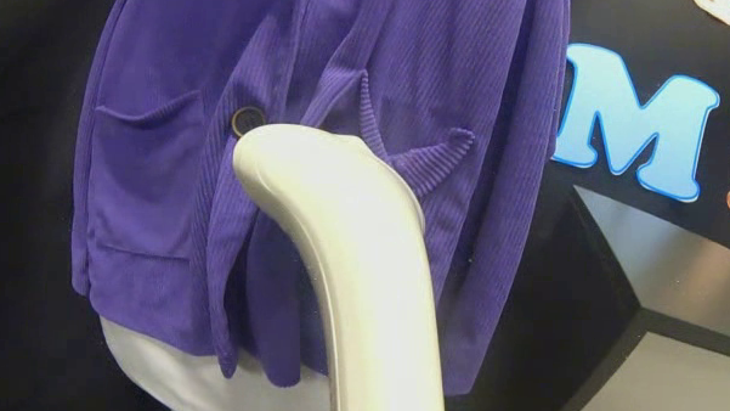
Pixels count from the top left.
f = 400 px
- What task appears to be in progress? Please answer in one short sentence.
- A purple garment appears to be being steamed with a white handheld device.
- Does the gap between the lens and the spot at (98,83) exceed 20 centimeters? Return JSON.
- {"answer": true}
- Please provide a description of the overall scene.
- A purple ribbed garment with pockets and a dark round button is displayed against a black background, with a white layer visible beneath its hem. A glossy, cream-white curved device extends up from the bottom edge in front of the garment. To the right are a large blue letter M and grey angular shapes.
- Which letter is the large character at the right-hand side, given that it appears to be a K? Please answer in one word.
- M
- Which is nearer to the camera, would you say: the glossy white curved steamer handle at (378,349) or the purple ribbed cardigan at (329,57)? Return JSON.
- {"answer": "glossy white curved steamer handle"}
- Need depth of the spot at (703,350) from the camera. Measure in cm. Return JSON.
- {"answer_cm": 17.3}
